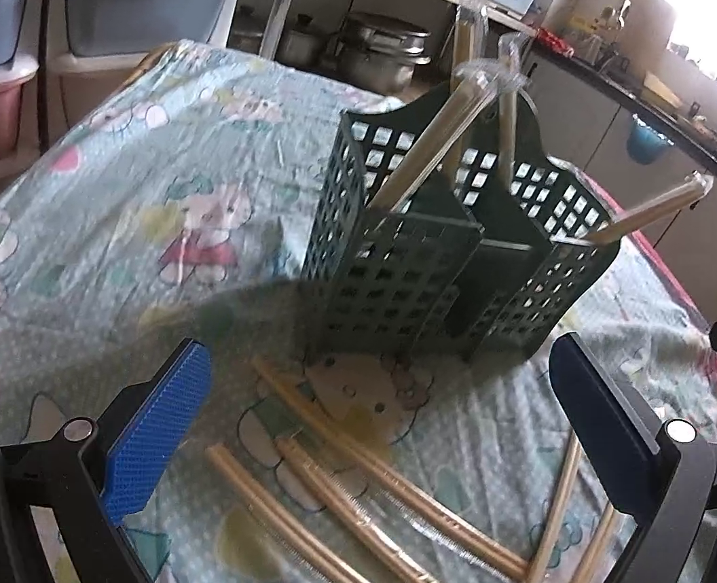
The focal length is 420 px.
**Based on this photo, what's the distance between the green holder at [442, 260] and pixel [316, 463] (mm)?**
Roughly 117 millimeters

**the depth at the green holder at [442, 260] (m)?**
Roughly 0.202 meters

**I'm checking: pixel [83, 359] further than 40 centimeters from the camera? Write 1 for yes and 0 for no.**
0

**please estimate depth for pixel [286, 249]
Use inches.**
Roughly 11.2 inches

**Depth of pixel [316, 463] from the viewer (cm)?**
Roughly 19.3 centimeters

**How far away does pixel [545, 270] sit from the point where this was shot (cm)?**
Roughly 22.9 centimeters

